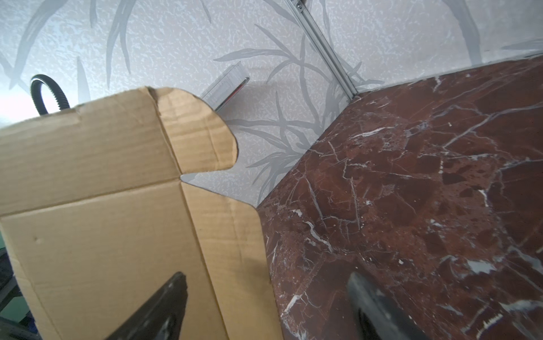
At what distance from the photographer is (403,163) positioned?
1.240ft

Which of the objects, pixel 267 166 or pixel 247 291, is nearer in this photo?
pixel 247 291

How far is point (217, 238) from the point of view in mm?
123

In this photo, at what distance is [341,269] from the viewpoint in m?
0.33

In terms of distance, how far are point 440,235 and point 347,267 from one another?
0.14 m

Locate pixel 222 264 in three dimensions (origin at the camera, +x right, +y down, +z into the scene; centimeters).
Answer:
(-2.7, 5.7, 12.7)

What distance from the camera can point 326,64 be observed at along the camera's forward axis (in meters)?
0.76

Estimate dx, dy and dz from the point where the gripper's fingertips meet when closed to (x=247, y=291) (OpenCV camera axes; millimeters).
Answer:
(-10, 24, 32)

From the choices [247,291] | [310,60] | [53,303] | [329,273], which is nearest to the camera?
[247,291]

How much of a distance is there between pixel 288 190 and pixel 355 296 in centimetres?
55.1

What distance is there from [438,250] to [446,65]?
0.47 meters

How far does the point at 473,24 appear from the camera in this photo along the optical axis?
39.4cm

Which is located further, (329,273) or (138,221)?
(329,273)

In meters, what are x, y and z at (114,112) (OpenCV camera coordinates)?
(-0.088, -0.033, 0.112)

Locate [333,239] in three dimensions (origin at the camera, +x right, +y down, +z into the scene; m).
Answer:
(0.138, 0.127, 0.383)

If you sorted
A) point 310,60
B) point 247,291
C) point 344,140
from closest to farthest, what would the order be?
point 247,291
point 344,140
point 310,60

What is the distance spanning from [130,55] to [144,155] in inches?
27.19

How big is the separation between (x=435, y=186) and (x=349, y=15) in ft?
1.76

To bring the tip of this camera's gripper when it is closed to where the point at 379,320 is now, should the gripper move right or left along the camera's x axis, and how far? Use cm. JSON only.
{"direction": "right", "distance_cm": 4.2}

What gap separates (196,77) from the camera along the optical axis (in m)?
0.67

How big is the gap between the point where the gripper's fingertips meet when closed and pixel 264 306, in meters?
0.04

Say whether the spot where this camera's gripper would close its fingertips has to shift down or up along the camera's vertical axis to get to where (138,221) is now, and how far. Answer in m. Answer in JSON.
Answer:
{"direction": "up", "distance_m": 0.019}

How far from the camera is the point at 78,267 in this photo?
14.4cm

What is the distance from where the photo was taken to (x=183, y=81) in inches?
25.98

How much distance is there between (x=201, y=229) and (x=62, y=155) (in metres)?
0.10

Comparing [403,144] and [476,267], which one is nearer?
[476,267]

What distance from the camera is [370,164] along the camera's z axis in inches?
17.40
